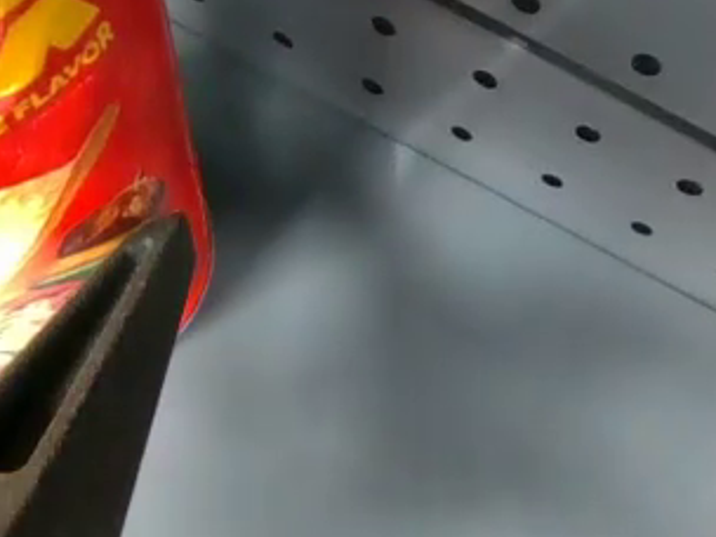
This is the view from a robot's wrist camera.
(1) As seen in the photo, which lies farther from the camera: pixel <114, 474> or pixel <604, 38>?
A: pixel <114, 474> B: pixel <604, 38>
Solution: B: pixel <604, 38>
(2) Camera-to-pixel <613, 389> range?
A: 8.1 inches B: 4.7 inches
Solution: A: 8.1 inches
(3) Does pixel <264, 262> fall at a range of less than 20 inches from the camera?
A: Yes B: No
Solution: A: Yes
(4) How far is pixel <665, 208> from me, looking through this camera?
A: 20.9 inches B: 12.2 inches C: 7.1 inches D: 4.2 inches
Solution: C: 7.1 inches
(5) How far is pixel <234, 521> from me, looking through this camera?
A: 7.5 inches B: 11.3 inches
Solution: A: 7.5 inches
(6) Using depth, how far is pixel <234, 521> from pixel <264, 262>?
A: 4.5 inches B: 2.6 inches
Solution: B: 2.6 inches
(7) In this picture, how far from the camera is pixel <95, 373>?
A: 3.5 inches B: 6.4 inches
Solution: A: 3.5 inches
